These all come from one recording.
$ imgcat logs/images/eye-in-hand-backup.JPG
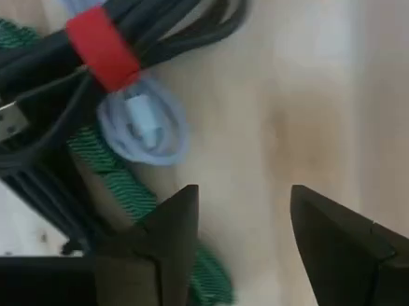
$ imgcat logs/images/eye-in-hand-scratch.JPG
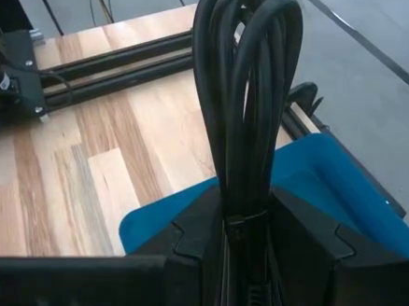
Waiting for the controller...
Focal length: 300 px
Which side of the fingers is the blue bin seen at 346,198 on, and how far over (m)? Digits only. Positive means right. 0.147
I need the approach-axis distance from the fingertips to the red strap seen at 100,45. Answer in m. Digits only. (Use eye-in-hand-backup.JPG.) 0.007
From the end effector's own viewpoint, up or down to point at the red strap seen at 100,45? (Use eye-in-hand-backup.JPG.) up
